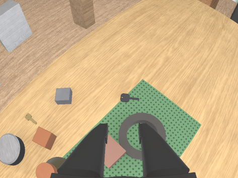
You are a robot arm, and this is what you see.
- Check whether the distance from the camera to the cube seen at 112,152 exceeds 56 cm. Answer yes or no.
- No
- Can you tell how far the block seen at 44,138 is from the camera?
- Approximately 34 cm.
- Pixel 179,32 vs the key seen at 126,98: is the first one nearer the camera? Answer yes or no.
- No
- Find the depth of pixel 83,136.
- Pixel 83,136 sits about 39 cm away.
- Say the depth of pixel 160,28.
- The depth is 61 cm.
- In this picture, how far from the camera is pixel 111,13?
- Approximately 219 cm.
